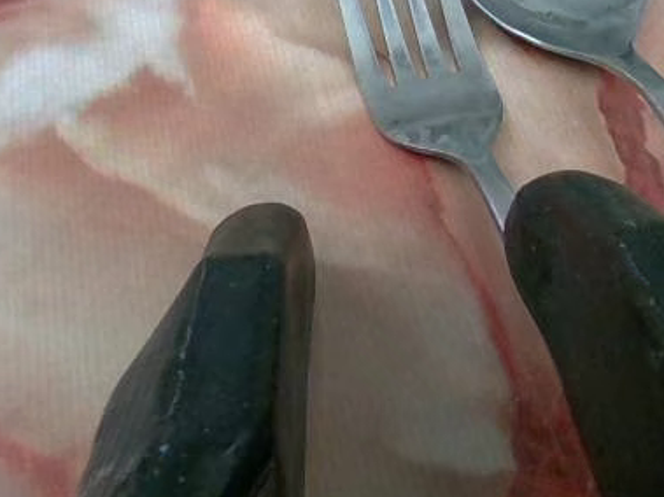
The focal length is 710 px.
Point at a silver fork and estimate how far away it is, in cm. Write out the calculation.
Location: (444, 111)
Edges: (360, 88), (475, 46)
Size in the image = sqrt((475 - 360)^2 + (88 - 46)^2) = 122 px
Physical size ≈ 2.3 cm
Depth = focal length * physical size / size in the image = 710 * 2.3 / 122 = 13.4 cm
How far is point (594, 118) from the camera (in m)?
0.129
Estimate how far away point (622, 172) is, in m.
0.123
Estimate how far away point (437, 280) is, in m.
0.109
